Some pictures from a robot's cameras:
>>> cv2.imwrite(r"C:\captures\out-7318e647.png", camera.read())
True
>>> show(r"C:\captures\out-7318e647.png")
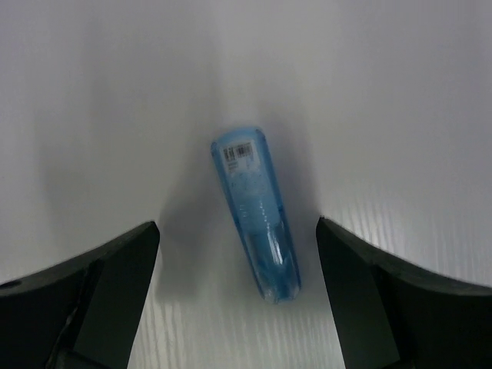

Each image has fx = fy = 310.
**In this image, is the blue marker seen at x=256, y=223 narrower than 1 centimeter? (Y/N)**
N.

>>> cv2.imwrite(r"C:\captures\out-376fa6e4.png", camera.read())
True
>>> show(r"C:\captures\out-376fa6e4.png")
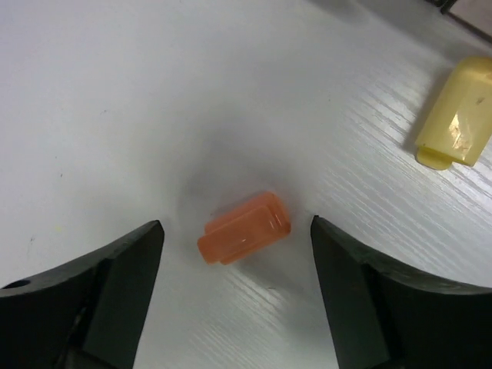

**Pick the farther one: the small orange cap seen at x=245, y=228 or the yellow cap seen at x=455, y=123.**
The small orange cap.

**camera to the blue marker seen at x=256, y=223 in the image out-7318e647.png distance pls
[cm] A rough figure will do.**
14 centimeters.

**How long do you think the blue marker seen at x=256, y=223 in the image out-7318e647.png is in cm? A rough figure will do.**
8 centimeters.

